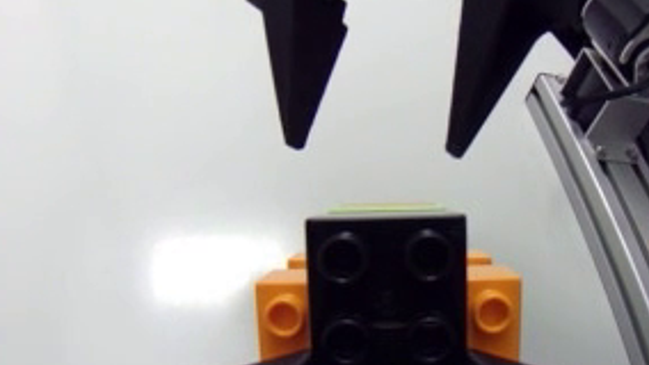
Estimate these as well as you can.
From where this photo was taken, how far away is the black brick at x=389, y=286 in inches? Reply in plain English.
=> I'd say 4.1 inches.
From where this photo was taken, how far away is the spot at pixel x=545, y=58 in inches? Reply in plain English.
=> I'd say 22.6 inches.
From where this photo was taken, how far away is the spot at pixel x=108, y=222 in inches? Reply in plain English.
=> I'd say 13.5 inches.
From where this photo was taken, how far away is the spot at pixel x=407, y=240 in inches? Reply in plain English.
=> I'd say 4.1 inches.
